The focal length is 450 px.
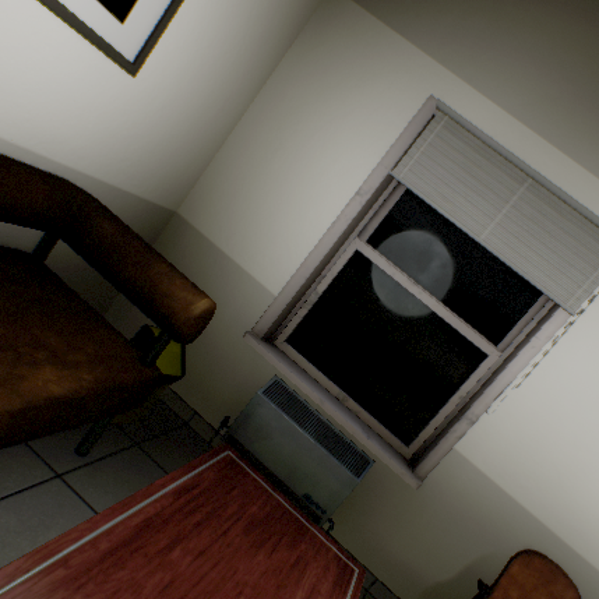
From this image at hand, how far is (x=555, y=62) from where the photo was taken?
237cm

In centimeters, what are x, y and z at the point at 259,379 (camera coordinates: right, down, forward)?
(-24, 50, 278)

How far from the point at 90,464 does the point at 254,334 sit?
110 cm

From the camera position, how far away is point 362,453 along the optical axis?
254 centimetres

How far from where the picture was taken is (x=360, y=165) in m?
2.66

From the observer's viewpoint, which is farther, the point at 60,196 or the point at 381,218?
the point at 381,218

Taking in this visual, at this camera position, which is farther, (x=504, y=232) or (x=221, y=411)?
(x=221, y=411)

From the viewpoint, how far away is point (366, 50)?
8.81 feet

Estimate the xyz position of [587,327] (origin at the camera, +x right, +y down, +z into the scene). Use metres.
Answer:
(1.54, 0.15, 2.23)

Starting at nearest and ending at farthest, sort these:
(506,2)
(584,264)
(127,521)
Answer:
(127,521)
(584,264)
(506,2)

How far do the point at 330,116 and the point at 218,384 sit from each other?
1.76m

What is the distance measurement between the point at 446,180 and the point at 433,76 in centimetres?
60

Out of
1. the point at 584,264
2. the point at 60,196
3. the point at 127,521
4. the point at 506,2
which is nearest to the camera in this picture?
the point at 127,521

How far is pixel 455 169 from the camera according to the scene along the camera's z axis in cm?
245

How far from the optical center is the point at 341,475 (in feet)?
8.09

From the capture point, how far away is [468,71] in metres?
2.50

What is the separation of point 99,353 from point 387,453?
1568mm

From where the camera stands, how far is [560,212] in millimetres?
2270

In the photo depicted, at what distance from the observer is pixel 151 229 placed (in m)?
2.93

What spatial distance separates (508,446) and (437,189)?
149cm

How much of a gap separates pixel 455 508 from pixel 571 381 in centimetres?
96

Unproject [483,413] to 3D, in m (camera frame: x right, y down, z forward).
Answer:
(1.04, 0.65, 2.36)

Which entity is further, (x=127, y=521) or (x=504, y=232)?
(x=504, y=232)
